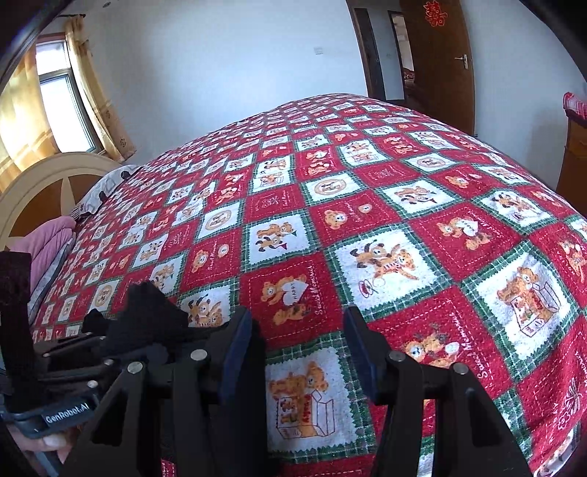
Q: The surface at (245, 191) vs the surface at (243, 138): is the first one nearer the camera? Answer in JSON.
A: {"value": true}
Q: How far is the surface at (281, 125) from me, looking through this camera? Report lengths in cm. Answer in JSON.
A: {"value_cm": 77.2}
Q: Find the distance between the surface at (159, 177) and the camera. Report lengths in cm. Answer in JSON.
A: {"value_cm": 75.6}
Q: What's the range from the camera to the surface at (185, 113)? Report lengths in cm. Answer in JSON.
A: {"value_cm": 175.7}
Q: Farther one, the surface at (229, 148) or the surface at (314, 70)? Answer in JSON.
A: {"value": "surface at (314, 70)"}
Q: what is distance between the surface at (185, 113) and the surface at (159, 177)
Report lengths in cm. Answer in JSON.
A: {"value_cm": 158.8}
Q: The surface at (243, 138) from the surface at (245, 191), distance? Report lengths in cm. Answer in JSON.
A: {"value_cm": 48.7}
